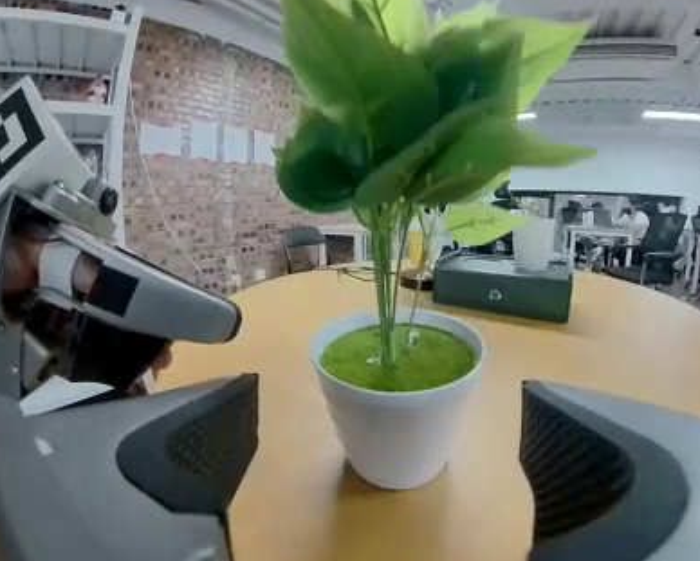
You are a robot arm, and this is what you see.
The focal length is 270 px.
Of the spot at (260,320) and the spot at (601,174), the more distant from the viewpoint is the spot at (601,174).
The nearer to the camera, of the spot at (511,430) and the spot at (192,294), is the spot at (192,294).
The z-distance from the camera to the spot at (152,166) is 62.9 inches.
Seen from the camera, the spot at (332,157) lies at a depth of 5.3 inches.
Relative to the camera, the spot at (314,186) sits at a depth of 5.6 inches.
